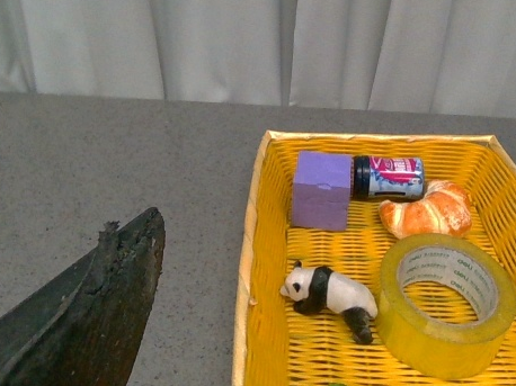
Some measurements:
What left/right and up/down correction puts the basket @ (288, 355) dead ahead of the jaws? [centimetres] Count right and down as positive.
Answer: [-2.4, +25.7]
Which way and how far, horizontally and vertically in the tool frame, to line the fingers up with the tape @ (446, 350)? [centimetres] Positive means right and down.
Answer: [+9.3, +23.0]
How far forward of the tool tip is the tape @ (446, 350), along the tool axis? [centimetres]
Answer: 12.9
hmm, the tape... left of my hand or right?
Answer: right
